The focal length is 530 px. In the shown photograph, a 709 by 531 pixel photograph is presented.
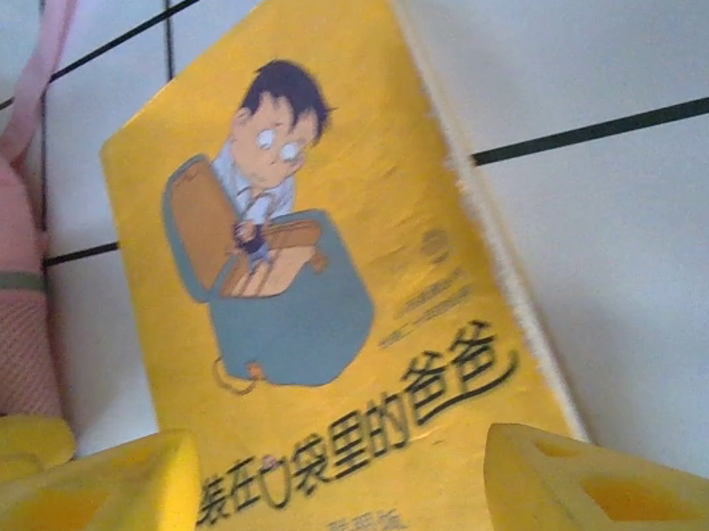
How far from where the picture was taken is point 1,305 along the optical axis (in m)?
0.220

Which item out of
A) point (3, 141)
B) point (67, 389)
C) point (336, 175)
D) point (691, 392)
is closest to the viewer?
point (691, 392)

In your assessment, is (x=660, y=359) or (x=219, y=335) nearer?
(x=660, y=359)

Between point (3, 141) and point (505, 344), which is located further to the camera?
point (3, 141)

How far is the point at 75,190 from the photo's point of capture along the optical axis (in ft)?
0.831

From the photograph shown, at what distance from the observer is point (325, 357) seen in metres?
0.160

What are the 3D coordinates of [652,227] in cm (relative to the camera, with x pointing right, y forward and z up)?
(7.5, 13.4, 1.0)

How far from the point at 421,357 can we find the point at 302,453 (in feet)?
0.168

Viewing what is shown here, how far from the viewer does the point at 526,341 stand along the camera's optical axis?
5.08 inches

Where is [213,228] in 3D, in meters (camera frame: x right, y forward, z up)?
(-0.051, 0.188, 0.013)

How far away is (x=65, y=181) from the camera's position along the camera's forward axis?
25.8cm

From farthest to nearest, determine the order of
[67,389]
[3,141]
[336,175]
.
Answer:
[3,141]
[67,389]
[336,175]

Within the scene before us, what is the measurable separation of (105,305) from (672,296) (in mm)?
220

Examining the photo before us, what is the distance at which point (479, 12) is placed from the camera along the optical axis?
0.159 meters

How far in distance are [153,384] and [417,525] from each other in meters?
0.113

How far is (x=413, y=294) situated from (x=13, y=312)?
0.603 feet

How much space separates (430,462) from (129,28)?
23.1cm

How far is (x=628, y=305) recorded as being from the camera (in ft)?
0.445

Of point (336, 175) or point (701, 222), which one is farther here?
point (336, 175)

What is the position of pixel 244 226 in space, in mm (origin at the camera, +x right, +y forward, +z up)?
(-38, 180, 14)

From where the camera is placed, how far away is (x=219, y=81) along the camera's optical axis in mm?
191

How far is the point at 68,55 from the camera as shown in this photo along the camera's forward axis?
0.868ft

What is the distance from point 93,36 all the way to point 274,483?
0.230 metres
